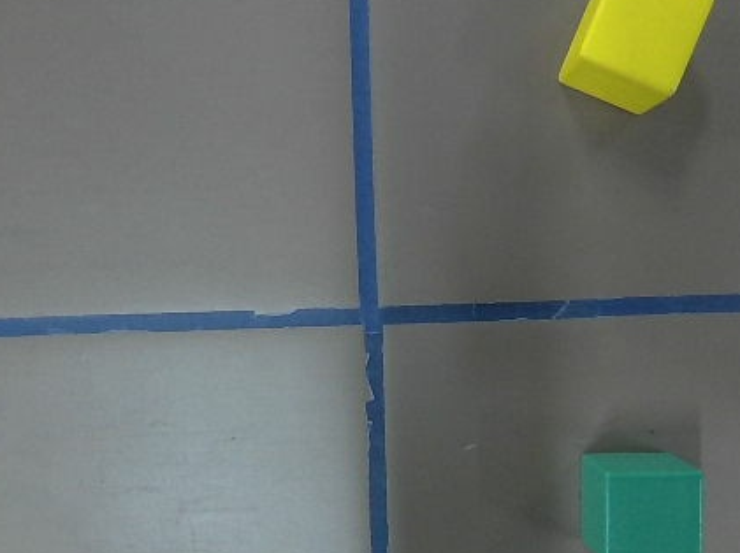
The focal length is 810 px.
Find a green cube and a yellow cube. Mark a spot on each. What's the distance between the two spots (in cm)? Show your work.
Green cube: pixel (640, 497), depth: about 40.2 cm
Yellow cube: pixel (644, 20), depth: about 37.6 cm
Gap across the image: about 22.6 cm
Depth gap = 40.2 - 37.6 = 2.6 cm
Total distance = sqrt(gap across the image^2 + depth gap^2) = sqrt(22.6^2 + 2.6^2) = 22.7 cm
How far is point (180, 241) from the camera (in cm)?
43.6
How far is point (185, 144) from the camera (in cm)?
43.1
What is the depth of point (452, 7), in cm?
42.5
